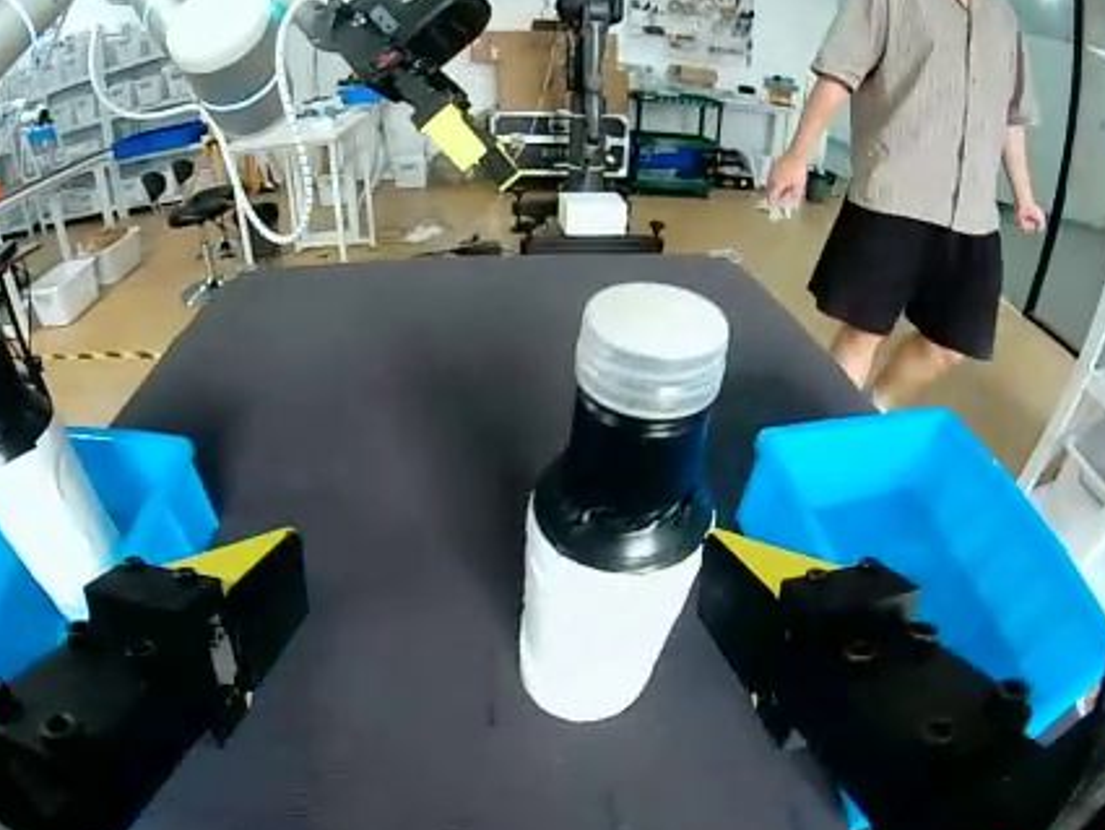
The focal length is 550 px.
Can you estimate how wide the cap @ (651, 349) actually is?
38 mm
Give me the depth of the cap @ (651, 349).
128 mm
